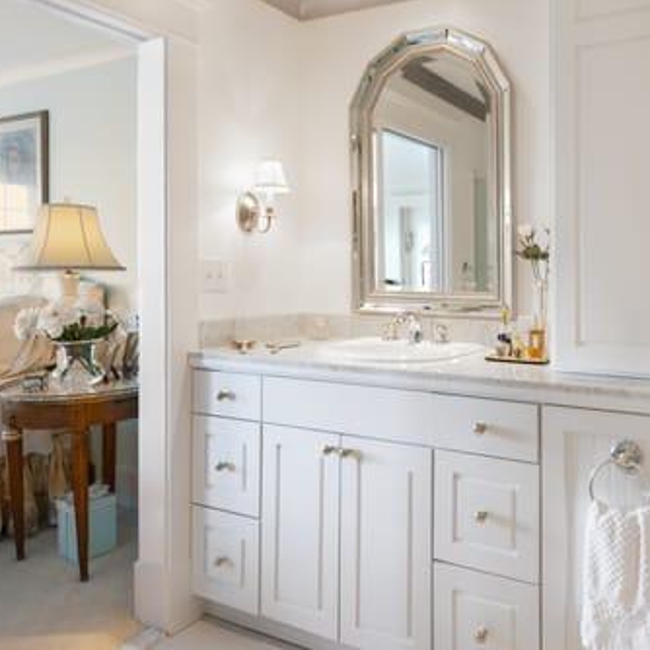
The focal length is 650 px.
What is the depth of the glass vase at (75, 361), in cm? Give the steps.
Opposite edges: (50, 375), (106, 375)
Real span ~ 22.8 cm
Span in pixels = 106 - 50 = 56 px
Depth = focal length * real span / span in pixels = 650 * 22.8 / 56 = 264.6 cm
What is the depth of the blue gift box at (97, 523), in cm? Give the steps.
Opposite edges: (93, 484), (93, 558)
Real span ~ 30.7 cm
Span in pixels = 558 - 484 = 74 px
Depth = focal length * real span / span in pixels = 650 * 30.7 / 74 = 269.7 cm
